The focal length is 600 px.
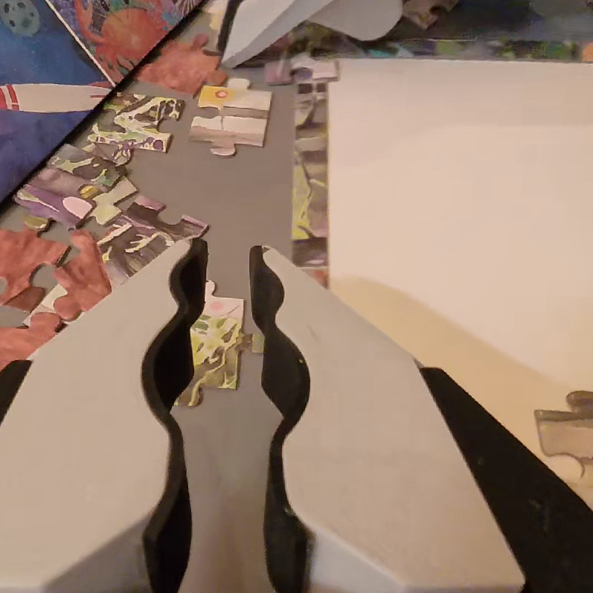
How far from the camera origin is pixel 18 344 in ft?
0.625

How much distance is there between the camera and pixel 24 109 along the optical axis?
8.90 inches

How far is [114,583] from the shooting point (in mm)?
64

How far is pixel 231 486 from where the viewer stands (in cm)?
17.2
